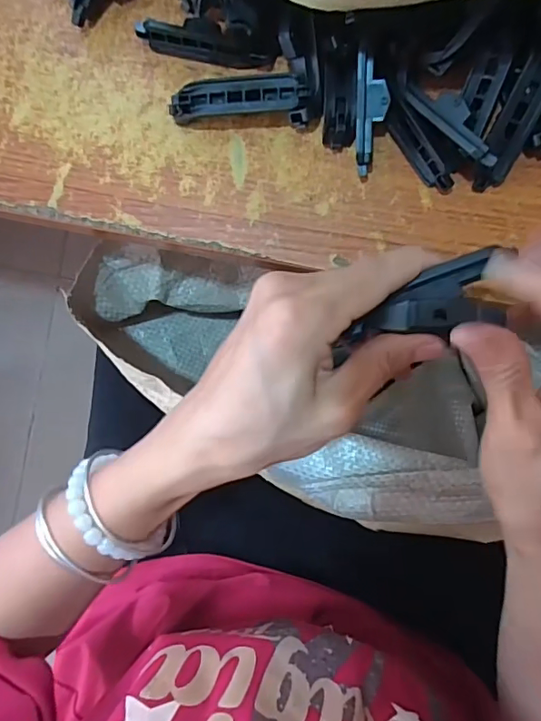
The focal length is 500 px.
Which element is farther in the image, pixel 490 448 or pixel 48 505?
pixel 48 505

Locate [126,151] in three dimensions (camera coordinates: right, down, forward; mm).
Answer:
(-82, -119, 287)

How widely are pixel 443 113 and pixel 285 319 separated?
0.159 m

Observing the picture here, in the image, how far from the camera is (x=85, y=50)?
0.286 meters

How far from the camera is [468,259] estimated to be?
202 mm

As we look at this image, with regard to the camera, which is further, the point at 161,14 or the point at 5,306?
the point at 5,306

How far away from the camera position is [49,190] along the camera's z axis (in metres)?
0.289

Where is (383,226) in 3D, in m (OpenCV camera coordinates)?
(0.063, -0.075, 0.282)

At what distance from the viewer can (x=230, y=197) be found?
285mm

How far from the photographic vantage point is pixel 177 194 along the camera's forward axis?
0.286 m

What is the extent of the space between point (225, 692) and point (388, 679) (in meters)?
0.101

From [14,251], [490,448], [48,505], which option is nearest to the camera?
[490,448]

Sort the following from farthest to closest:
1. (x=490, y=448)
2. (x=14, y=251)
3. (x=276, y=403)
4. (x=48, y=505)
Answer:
(x=14, y=251)
(x=48, y=505)
(x=490, y=448)
(x=276, y=403)

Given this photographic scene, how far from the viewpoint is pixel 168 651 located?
23.1 centimetres

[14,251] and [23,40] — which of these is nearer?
[23,40]

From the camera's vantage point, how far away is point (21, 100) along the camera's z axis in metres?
0.288

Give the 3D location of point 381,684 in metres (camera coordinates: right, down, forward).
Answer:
(0.058, 0.168, 0.262)

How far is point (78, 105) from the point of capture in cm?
28.7

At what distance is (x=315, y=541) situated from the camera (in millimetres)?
404

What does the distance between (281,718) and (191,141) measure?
289 mm

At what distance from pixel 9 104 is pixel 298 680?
1.120 feet

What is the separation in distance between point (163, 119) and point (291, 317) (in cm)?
17.5

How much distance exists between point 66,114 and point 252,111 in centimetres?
10.8
